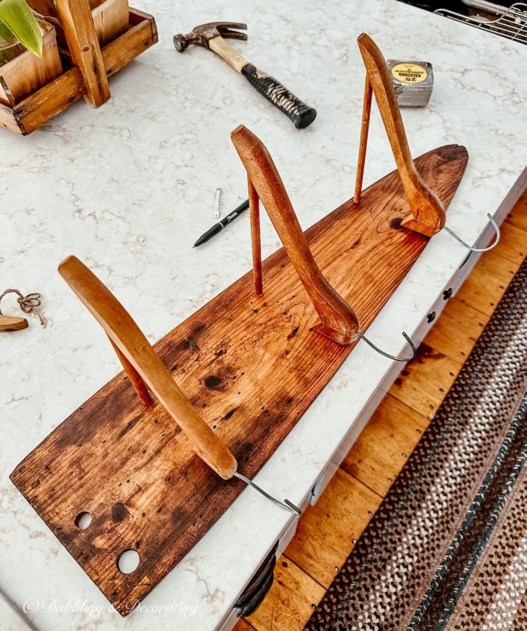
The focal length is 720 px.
For the tape measure, the width is 0.2 ft.
In this image, the depth of the dark stained wood plank at (226,388) is roughly 3.0 ft.
Of the wooden clothes hanger hook at (153,371) and the hammer head, the one you would call bigger is the wooden clothes hanger hook.
The range from the camera to the tape measure is 3.9 ft.
A straight line from the dark stained wood plank at (226,388) to the hammer head at (209,34) would be 2.4 ft long.
